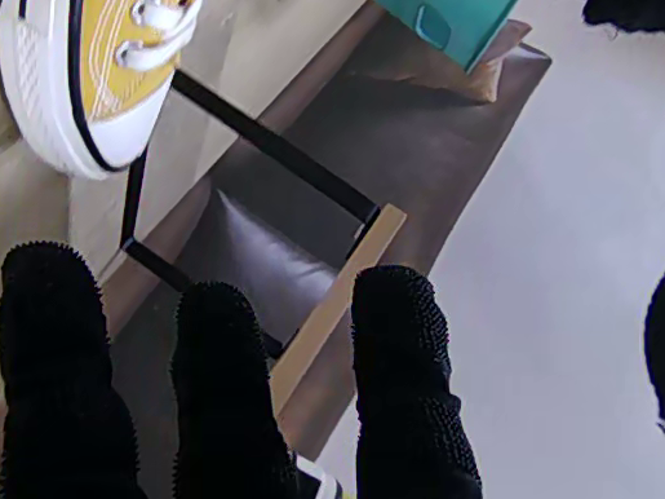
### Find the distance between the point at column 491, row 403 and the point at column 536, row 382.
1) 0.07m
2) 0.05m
2

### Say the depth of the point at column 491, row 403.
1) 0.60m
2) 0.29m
1

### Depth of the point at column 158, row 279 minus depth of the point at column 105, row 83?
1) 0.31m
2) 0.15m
1

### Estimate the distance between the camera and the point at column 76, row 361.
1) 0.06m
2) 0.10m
2

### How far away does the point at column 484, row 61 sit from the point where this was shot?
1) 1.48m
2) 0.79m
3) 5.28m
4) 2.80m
2

